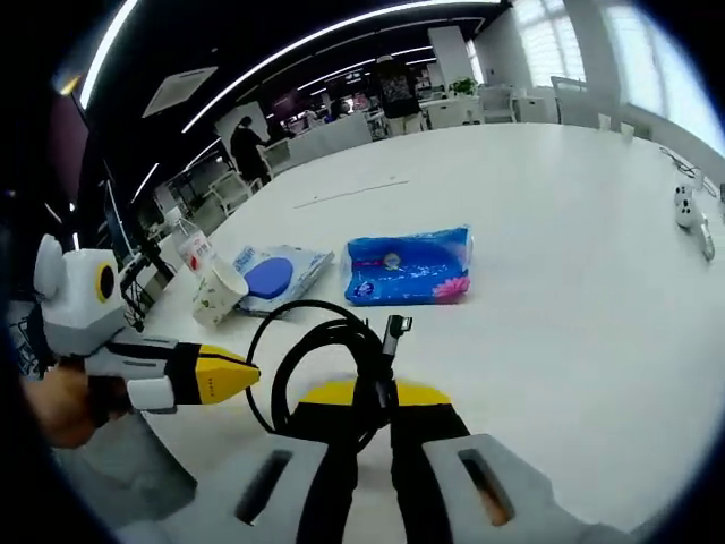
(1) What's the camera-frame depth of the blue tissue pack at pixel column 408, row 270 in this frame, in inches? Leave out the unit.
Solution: 9.9
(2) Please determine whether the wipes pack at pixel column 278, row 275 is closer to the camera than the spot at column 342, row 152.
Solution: yes
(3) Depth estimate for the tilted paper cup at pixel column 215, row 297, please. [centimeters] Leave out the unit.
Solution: 26.8
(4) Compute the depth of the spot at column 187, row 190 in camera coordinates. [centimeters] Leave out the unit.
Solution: 390.0
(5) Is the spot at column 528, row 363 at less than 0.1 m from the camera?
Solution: no
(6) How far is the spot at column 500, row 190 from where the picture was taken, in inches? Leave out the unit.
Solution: 13.3
